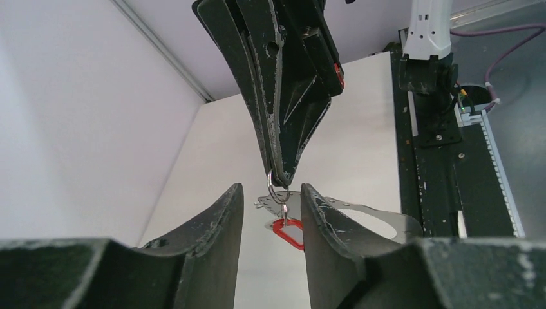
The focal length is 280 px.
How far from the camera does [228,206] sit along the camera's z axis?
0.11m

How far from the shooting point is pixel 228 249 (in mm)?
100

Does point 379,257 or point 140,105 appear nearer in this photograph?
point 379,257

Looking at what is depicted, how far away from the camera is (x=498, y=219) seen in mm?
418

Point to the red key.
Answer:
(288, 234)

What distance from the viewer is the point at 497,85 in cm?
54.3

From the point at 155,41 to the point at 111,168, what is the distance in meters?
0.46

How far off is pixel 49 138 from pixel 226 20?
2.286 feet

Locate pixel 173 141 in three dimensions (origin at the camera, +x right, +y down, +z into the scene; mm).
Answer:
(-353, -48, 966)

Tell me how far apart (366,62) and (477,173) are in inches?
16.91

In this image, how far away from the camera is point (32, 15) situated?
2.122 ft

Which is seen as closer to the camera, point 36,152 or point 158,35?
point 36,152

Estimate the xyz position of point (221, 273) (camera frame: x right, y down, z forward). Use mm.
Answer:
(-17, 38, 88)

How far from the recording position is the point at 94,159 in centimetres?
72.8

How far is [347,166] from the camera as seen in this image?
0.61m

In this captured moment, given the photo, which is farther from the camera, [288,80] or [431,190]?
[431,190]

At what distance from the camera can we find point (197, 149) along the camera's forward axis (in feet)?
3.05

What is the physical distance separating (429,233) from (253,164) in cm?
44.8
